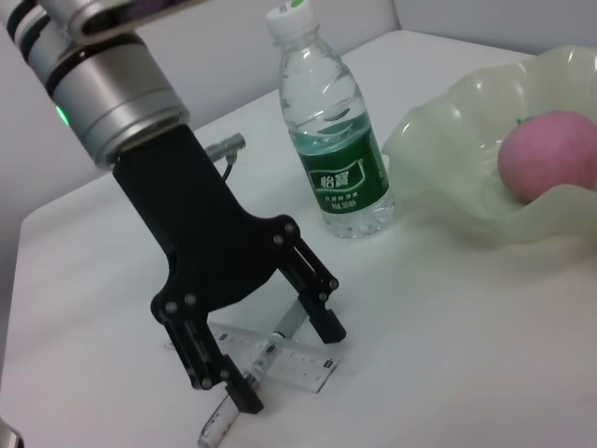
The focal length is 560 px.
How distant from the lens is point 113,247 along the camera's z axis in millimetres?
586

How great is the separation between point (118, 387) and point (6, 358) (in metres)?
0.15

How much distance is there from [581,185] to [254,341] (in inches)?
9.32

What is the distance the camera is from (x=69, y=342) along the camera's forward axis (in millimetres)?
471

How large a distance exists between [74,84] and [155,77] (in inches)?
1.41

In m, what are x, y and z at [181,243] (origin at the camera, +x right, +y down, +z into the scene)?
(-0.059, 0.008, 0.270)

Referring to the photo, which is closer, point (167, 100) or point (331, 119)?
point (167, 100)

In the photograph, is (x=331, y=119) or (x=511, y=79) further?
(x=511, y=79)

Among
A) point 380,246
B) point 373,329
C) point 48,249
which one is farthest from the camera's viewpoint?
point 48,249

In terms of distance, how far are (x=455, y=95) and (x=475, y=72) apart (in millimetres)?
25

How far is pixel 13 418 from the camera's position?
0.41 meters

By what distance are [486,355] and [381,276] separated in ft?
0.34

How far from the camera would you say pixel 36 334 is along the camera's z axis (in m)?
0.50

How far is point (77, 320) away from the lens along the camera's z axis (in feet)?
1.62

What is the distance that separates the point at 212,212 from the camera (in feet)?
0.90

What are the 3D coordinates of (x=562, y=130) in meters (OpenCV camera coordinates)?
(0.166, -0.062, 0.367)

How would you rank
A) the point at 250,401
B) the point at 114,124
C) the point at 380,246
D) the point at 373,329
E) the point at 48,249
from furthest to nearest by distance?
the point at 48,249 → the point at 380,246 → the point at 373,329 → the point at 250,401 → the point at 114,124

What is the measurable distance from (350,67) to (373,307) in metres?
0.49

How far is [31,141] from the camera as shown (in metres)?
0.74

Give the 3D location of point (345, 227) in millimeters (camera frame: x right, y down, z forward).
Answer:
(32, 1, 439)

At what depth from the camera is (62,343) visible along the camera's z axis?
473mm

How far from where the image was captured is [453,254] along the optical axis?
391 millimetres

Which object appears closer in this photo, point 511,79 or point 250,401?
point 250,401
